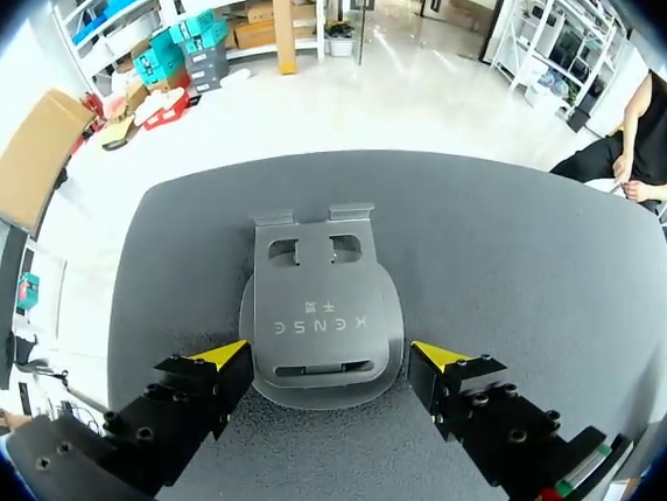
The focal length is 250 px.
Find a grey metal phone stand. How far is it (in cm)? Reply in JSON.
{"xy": [321, 315], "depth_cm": 10.2}
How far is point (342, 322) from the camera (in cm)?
10.1
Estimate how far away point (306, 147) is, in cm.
112.8
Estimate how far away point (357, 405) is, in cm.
10.5
